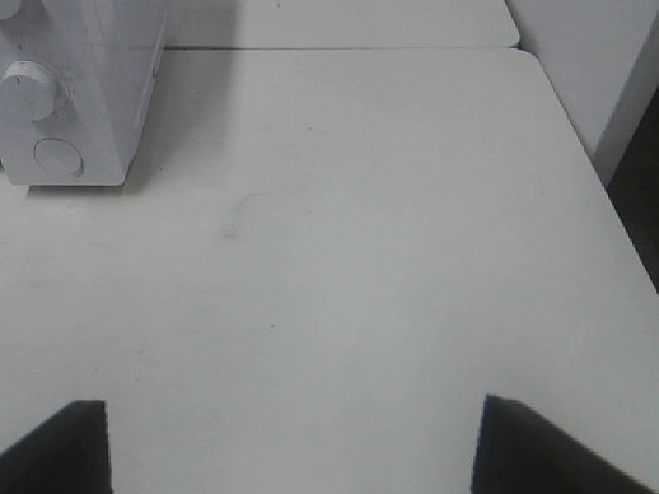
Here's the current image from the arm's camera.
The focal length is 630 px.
Input: Does the round button at x=57, y=155 lie left or right of the jaws?
(1) right (2) left
Output: (2)
Input: How far must the end effector move forward until its tips are level with the round button at x=57, y=155?
(1) 400 millimetres (2) 231 millimetres (3) 77 millimetres (4) 133 millimetres
Output: (1)
